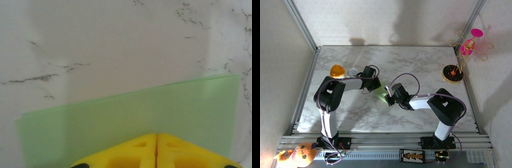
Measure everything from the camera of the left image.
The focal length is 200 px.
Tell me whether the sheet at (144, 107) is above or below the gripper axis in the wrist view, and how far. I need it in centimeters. Up 2.1 centimeters
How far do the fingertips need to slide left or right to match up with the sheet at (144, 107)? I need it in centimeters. Left 0.5 centimeters
